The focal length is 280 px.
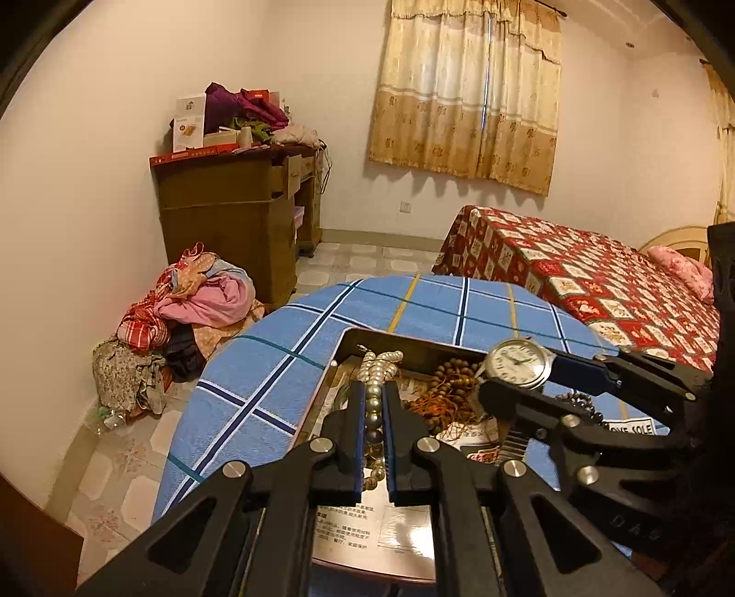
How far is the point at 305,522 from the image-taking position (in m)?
0.051

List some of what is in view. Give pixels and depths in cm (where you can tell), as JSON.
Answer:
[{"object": "yellow curtain", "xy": [469, 87], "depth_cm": 145.9}, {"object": "dark bead string", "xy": [579, 404]}, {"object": "pearl necklace", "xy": [375, 372]}, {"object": "blue checked cloth", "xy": [257, 368], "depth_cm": 25.2}, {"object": "wooden desk", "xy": [230, 221], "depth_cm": 100.0}, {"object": "red patterned cover", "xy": [597, 280], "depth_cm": 58.4}]

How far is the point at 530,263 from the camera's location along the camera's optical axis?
0.675m

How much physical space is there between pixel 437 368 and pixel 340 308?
0.475ft

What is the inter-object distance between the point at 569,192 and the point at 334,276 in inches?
83.28

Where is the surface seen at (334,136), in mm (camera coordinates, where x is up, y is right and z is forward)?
(1324, -264, 1768)

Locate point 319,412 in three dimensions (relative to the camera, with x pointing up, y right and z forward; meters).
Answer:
(-0.076, -0.040, 0.213)

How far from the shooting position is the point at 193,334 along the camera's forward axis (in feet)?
2.935

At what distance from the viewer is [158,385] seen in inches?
31.10

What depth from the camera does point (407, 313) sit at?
0.359 metres

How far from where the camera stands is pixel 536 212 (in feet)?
6.563

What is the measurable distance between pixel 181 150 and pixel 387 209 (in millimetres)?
1584

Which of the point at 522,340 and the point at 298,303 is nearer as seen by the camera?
the point at 522,340

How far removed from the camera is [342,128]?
173.0cm

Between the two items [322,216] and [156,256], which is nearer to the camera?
[156,256]

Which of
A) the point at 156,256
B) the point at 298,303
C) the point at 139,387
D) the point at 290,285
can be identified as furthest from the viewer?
the point at 290,285

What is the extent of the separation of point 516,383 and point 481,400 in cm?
1.9

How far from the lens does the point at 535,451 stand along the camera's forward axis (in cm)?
20.1
